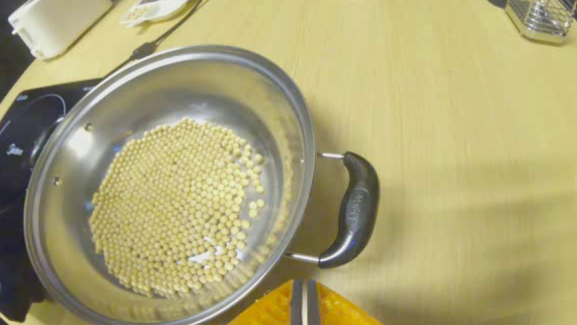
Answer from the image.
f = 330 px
**How much more distant from the viewpoint is pixel (218, 34) than pixel (91, 108)? In cm, please.**
14.7 cm

**Quick one: pixel (214, 196) or pixel (400, 24), which is farther out from the camera?**
pixel (400, 24)

**Pixel (503, 68) is how far from the camera? In cm, please.**
30.1 cm

